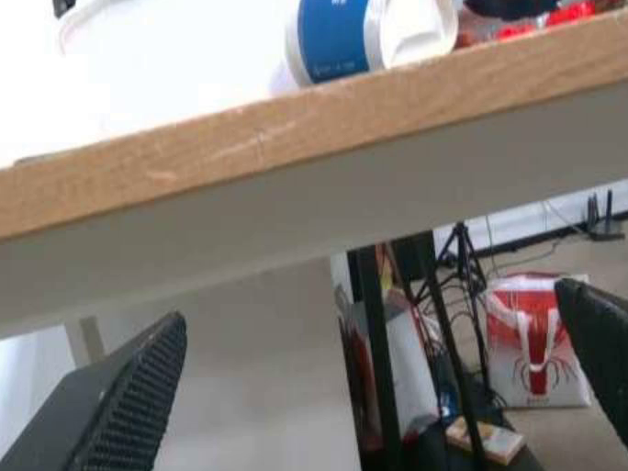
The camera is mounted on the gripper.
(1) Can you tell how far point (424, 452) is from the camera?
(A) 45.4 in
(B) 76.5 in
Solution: A
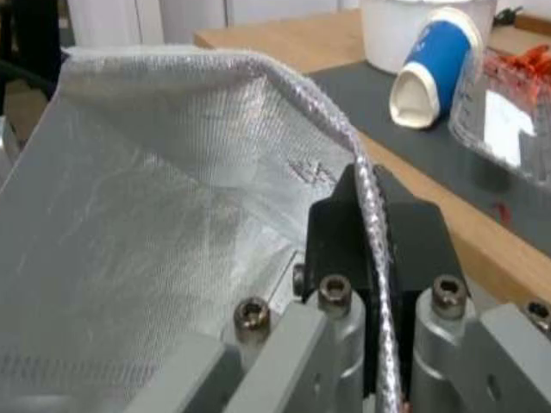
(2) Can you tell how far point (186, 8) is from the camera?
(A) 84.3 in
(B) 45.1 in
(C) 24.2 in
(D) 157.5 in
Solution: B
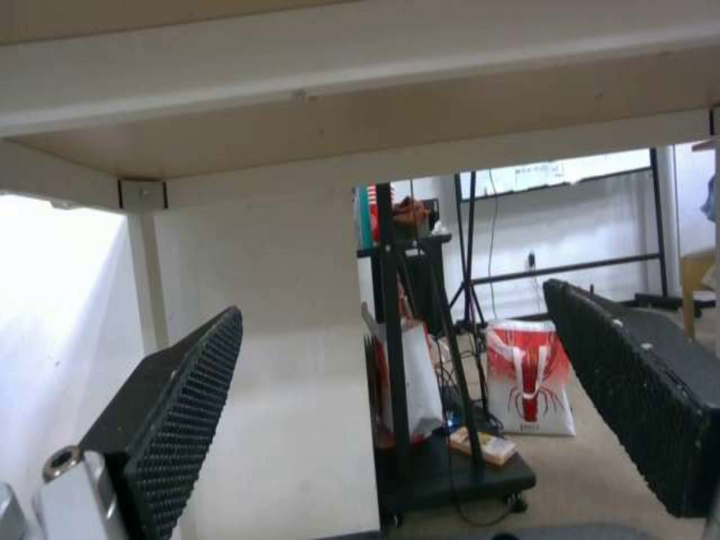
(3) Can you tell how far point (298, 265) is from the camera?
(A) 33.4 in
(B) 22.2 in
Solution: A
